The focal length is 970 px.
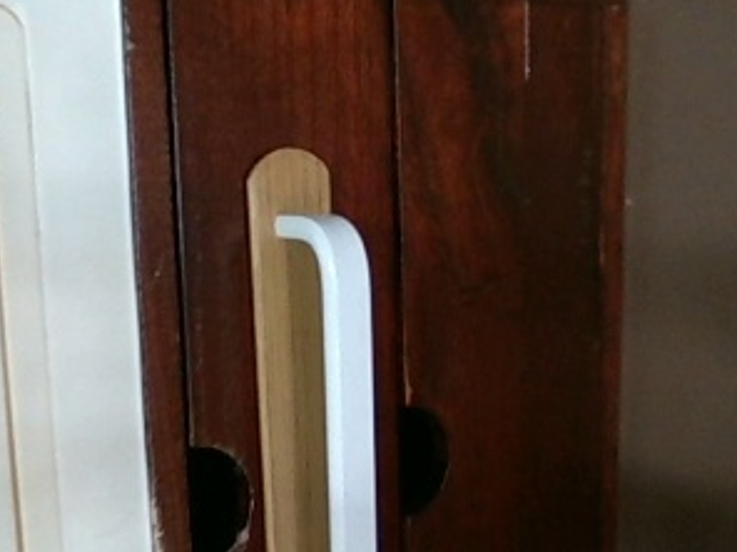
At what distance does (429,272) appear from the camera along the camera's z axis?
0.343m

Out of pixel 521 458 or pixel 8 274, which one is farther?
pixel 521 458

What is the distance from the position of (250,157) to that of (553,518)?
7.80 inches

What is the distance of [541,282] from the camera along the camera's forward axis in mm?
375

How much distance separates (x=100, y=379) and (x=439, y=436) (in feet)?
0.434

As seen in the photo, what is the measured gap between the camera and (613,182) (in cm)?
39.1

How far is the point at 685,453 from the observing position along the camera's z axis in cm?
38.3

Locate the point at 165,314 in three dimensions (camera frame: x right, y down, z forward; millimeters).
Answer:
(-62, 12, 287)

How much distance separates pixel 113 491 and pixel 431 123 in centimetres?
16.2

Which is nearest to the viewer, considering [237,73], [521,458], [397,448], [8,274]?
[8,274]

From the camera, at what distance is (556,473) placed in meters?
0.392

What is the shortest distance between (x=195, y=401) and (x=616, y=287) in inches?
7.30

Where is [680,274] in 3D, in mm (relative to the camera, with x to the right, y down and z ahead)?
(115, 0, 378)

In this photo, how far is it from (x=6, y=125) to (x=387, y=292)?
14.0cm

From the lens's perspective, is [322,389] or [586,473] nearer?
[322,389]

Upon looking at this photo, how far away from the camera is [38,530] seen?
271 millimetres

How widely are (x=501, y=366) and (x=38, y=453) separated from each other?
0.176 m

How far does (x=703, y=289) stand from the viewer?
0.371 m

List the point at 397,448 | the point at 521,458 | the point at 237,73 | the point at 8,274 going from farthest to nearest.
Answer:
the point at 521,458
the point at 397,448
the point at 237,73
the point at 8,274

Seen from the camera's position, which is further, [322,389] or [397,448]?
[397,448]

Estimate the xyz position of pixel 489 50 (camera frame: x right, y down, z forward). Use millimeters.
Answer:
(41, -78, 347)

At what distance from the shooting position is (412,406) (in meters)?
0.345

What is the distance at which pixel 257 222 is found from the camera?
298 millimetres
